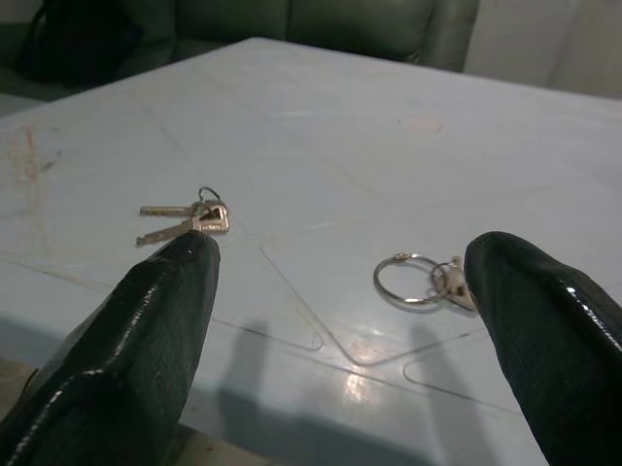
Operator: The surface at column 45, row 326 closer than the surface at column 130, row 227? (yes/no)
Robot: Yes.
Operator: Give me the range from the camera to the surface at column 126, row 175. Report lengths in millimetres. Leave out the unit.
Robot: 295
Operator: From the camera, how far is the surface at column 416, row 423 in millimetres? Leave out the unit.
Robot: 156
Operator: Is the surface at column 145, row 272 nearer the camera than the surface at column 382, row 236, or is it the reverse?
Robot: surface at column 145, row 272
